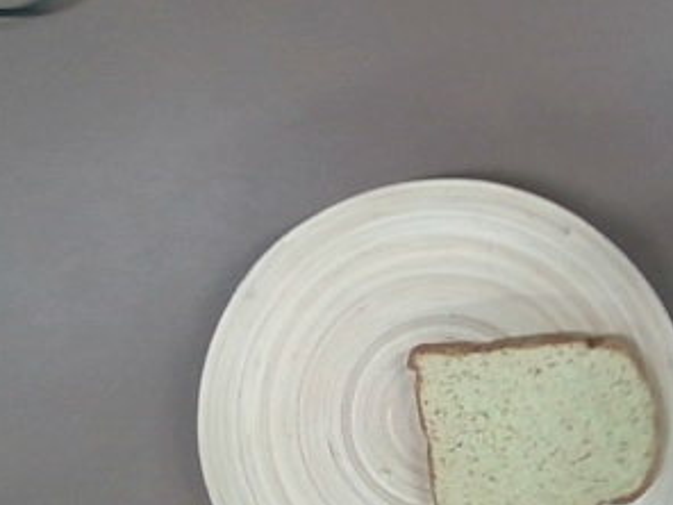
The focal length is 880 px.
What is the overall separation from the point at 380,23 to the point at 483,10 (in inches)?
2.52

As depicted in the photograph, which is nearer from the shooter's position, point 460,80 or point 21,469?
point 460,80

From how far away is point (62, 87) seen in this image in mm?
573

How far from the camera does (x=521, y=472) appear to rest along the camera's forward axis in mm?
530

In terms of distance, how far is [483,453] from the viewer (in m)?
0.533

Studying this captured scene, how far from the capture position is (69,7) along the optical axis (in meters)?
0.569

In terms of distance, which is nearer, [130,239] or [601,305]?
[601,305]

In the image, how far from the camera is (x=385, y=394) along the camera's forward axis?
0.560 m

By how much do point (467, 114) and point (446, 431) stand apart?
197 mm

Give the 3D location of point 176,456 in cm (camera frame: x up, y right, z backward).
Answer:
(-13.3, -10.3, -58.8)

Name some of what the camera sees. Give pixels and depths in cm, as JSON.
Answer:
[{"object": "plate", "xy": [337, 435], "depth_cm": 56.3}, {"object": "toast", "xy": [537, 433], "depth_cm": 52.5}]

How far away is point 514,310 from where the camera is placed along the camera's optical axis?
54.4cm

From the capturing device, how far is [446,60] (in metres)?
0.546

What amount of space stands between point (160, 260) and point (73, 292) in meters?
0.059

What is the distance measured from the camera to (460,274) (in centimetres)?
54.7

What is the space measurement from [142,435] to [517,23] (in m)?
0.356

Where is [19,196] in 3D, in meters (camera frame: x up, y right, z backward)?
(0.035, -0.199, -0.582)
